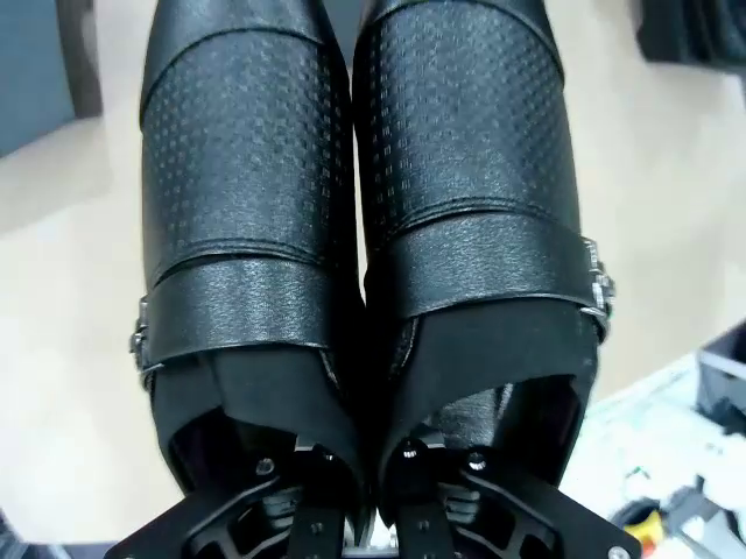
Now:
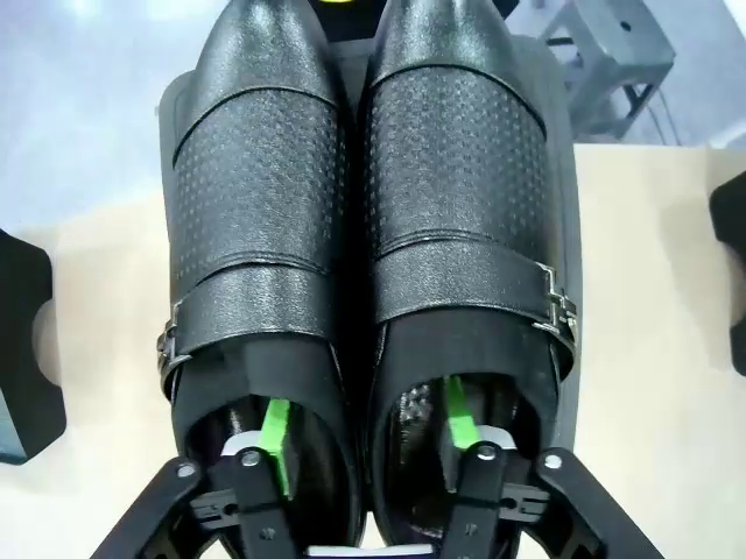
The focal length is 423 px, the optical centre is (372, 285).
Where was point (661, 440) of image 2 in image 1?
[601, 96]
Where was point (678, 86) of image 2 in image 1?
out of view
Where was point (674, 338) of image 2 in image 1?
[592, 31]
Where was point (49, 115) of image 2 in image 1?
out of view
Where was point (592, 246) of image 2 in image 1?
out of view
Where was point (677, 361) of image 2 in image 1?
[598, 46]
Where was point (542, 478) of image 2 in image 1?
on the gripper
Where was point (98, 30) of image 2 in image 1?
out of view
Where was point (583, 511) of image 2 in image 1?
on the gripper
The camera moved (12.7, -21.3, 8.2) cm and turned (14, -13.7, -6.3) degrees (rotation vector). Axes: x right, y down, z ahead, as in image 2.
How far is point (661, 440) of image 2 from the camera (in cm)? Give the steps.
In image 1: (601, 96)
Lens distortion: too large to triangulate
Depth ~ 27.4 cm
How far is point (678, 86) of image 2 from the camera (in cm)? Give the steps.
In image 1: out of view, so can't triangulate
Depth ~ 110.3 cm
